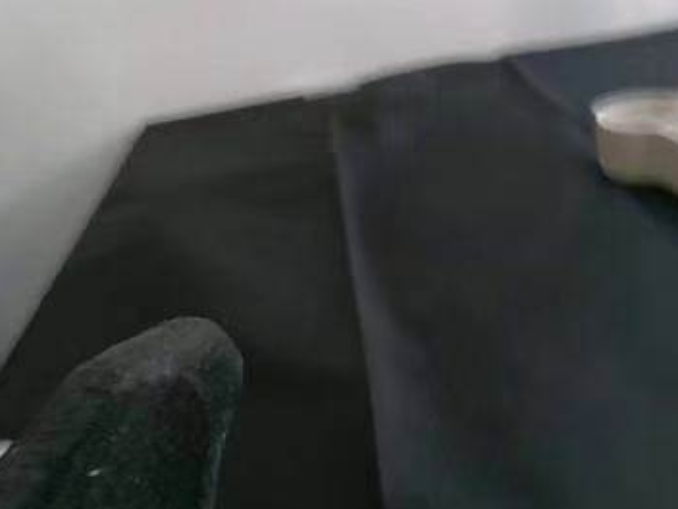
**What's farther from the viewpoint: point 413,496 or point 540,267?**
point 540,267

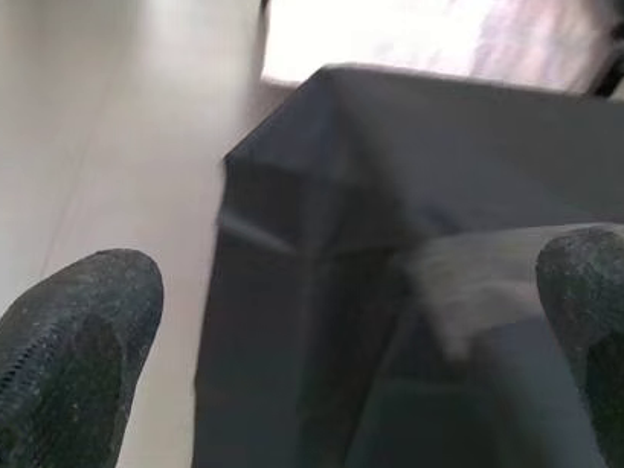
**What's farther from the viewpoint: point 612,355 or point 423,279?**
point 423,279

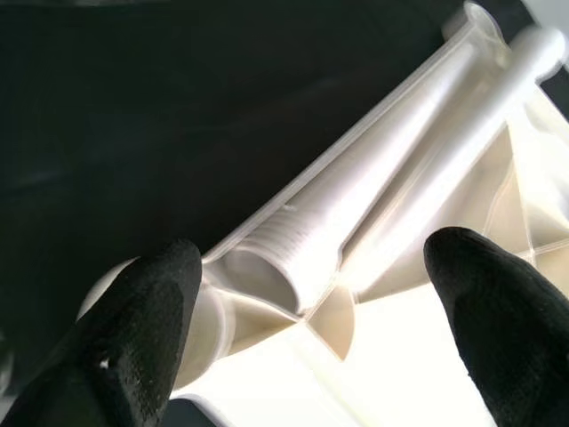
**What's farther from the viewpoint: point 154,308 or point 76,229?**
point 76,229

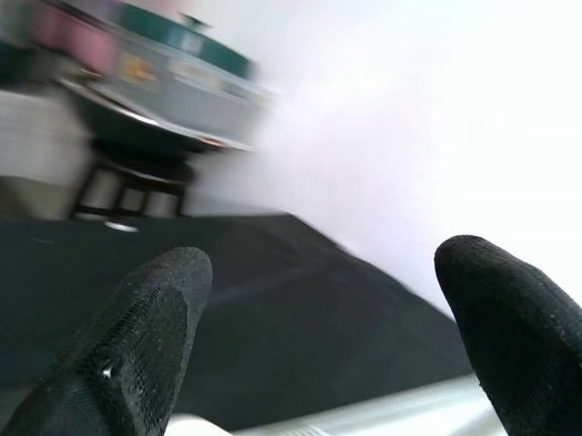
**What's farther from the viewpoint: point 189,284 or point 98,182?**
point 98,182

